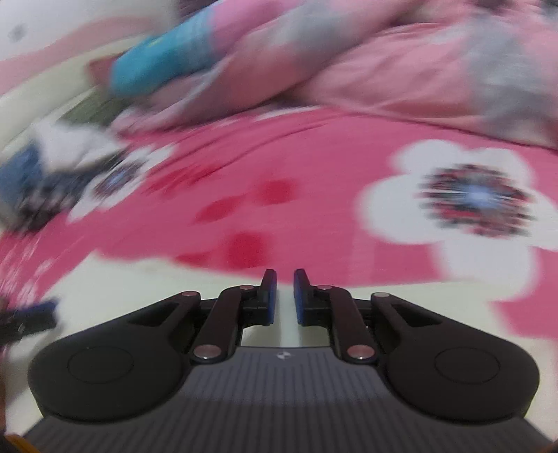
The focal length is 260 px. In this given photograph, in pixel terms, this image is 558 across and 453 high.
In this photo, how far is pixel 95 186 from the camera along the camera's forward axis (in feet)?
1.487

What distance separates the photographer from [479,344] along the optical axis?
0.160 feet

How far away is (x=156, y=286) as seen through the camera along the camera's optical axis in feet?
0.589

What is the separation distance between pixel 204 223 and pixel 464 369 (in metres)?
0.270

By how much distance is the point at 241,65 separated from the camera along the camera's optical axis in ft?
1.478

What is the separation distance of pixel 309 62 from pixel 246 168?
27.7 centimetres

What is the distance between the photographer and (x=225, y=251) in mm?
238

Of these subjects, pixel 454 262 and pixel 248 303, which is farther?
pixel 454 262

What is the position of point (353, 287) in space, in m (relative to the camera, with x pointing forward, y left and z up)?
(0.180, -0.051, -0.052)

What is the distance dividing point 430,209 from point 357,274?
105 mm

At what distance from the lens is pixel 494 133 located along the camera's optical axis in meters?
0.275

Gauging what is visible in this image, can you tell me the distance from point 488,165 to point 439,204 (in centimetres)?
11.6

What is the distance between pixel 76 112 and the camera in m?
0.699

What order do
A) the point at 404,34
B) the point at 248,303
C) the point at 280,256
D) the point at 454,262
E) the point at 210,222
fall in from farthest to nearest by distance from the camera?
the point at 404,34, the point at 210,222, the point at 280,256, the point at 454,262, the point at 248,303

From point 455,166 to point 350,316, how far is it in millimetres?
279

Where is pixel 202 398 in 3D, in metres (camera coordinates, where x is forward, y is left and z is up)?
(0.042, 0.016, -0.037)

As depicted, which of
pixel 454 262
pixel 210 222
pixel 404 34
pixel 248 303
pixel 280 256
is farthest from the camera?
pixel 404 34

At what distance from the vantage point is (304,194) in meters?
0.282

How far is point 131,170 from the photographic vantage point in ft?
1.488

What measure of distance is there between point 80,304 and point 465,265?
0.326 metres

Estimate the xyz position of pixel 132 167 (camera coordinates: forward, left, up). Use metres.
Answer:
(0.464, 0.311, 0.098)

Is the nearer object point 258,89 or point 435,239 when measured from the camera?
point 435,239

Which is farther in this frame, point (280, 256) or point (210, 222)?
point (210, 222)
